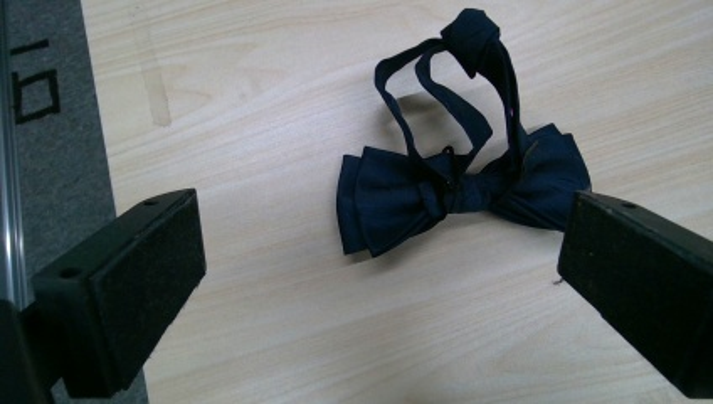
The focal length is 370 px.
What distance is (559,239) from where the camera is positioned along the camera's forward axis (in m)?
0.172

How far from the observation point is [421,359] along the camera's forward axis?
16.4 centimetres

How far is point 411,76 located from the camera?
19.2 centimetres

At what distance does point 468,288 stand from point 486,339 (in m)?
0.023

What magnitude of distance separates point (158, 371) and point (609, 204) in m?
0.189

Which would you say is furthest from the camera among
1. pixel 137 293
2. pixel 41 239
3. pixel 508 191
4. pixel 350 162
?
pixel 41 239

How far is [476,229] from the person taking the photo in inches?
6.86

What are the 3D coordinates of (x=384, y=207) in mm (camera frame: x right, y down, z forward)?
(13, 3, 167)

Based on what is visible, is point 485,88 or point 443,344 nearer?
point 443,344

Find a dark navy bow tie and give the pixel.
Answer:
(454,189)

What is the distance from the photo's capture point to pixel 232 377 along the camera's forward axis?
6.55 inches

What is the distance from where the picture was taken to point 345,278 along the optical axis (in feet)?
0.567

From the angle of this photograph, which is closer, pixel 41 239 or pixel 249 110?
pixel 249 110

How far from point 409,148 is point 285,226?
7.1 cm

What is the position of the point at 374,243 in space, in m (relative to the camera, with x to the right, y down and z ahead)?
(0.008, 0.018, 0.159)

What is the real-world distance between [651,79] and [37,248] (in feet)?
3.642

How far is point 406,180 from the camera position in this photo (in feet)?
0.573

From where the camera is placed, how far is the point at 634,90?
18.4 cm
